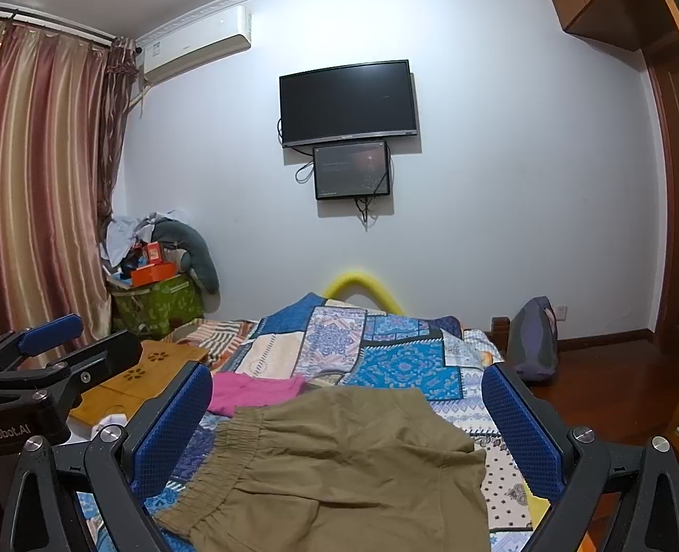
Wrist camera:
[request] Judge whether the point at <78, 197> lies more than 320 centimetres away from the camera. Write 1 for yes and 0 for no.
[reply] 0
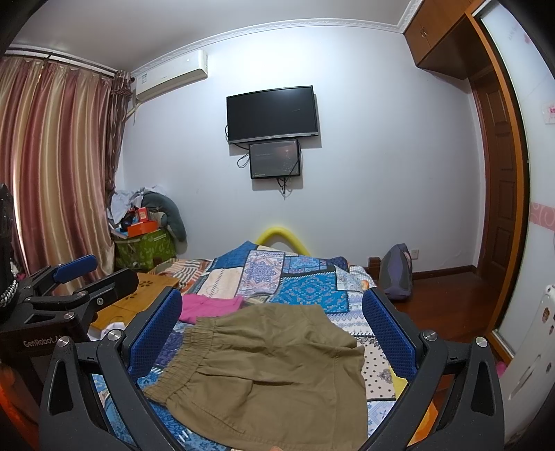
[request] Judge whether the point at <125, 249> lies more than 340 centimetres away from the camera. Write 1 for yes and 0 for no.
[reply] 0
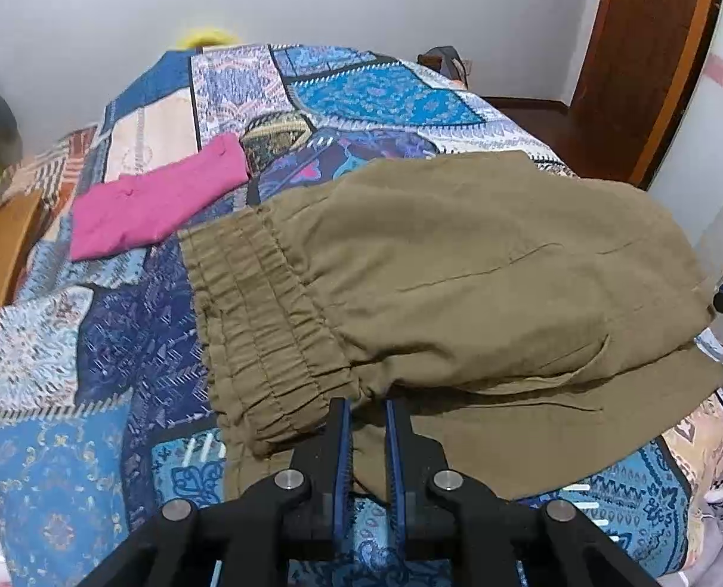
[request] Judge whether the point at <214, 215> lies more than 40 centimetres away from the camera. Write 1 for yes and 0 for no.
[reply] 0
